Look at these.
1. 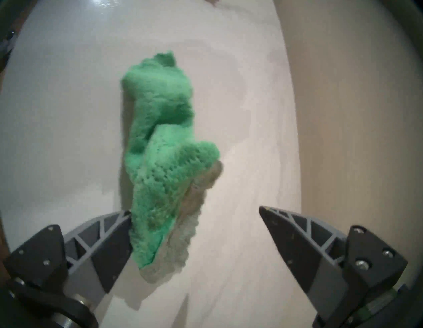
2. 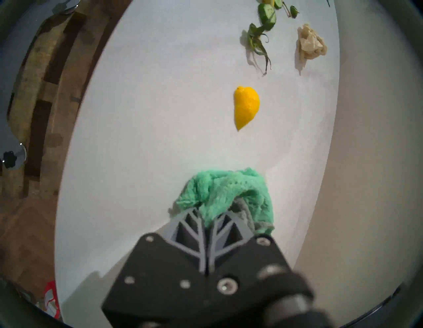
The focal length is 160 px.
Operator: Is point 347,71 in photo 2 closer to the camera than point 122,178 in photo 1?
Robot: no
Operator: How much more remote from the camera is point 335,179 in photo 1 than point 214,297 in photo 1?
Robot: about 605 millimeters
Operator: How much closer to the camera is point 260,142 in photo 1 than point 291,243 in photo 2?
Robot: 106 millimeters
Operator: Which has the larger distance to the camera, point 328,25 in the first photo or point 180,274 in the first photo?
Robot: point 328,25 in the first photo
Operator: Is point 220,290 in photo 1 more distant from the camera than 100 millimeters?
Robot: yes
